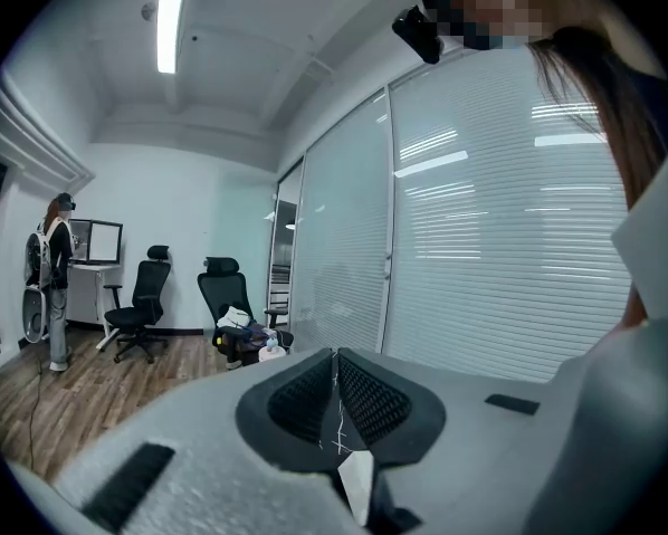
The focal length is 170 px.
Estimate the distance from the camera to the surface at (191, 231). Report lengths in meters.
1.832

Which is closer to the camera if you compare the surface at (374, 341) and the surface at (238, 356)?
surface at (374, 341)

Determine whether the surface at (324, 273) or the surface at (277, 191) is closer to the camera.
surface at (324, 273)

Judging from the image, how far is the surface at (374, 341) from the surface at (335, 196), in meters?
1.012

